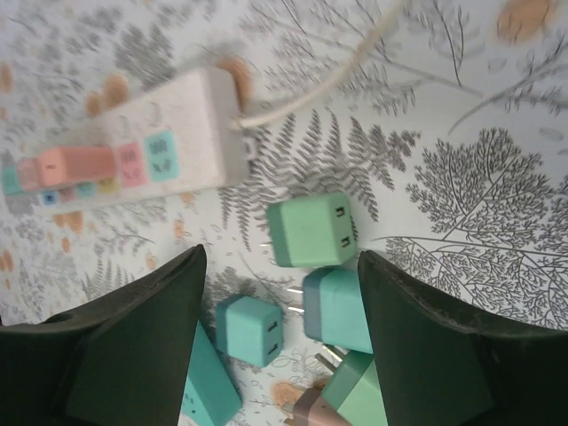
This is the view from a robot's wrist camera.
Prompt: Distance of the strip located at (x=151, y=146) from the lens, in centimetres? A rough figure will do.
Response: 26 centimetres

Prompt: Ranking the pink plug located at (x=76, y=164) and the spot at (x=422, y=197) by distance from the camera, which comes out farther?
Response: the pink plug located at (x=76, y=164)

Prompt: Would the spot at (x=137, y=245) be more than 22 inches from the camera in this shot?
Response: no

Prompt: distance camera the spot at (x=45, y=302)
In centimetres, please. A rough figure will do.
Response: 53 centimetres

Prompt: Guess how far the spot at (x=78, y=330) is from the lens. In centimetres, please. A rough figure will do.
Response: 6 centimetres

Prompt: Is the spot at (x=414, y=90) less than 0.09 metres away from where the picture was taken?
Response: no

